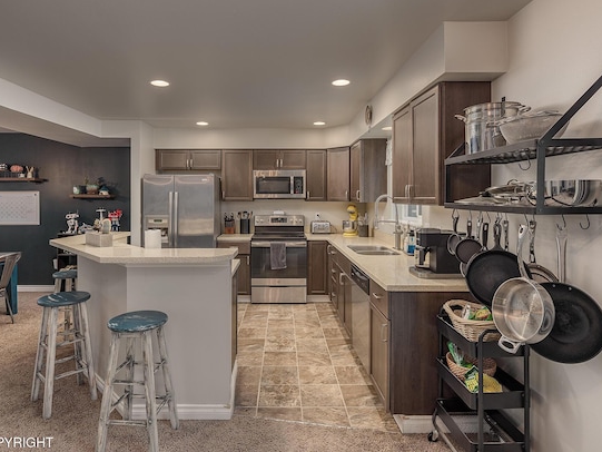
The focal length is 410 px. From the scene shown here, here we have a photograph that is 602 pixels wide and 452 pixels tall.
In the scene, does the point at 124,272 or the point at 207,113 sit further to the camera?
the point at 207,113

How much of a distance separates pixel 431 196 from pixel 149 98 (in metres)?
2.94

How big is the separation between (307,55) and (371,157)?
222cm

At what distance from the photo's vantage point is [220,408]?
2564 mm

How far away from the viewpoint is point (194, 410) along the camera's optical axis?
2549 mm

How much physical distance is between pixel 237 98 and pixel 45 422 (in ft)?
10.2

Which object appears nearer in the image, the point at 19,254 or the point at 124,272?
the point at 124,272

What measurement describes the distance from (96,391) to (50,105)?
2.98 m

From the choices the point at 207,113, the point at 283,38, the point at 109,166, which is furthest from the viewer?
the point at 109,166

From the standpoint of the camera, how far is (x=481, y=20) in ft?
8.01

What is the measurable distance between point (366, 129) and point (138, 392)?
131 inches

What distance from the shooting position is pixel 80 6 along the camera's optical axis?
2.17 metres

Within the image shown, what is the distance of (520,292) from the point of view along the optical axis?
1.80 metres

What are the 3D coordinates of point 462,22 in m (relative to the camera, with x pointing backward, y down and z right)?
(-2.45, -1.20, 0.95)

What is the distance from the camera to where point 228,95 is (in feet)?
13.0

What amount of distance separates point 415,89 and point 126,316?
2.43 metres

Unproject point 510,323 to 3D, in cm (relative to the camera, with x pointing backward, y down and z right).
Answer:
(-180, 42, 90)

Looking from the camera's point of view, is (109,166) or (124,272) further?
(109,166)

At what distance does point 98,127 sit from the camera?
507 centimetres

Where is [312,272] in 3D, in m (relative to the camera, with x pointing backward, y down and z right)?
(-5.55, 0.63, 0.15)

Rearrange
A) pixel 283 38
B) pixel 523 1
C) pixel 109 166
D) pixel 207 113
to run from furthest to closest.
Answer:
pixel 109 166 → pixel 207 113 → pixel 283 38 → pixel 523 1

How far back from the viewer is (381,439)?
93.8 inches

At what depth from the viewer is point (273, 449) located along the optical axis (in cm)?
226
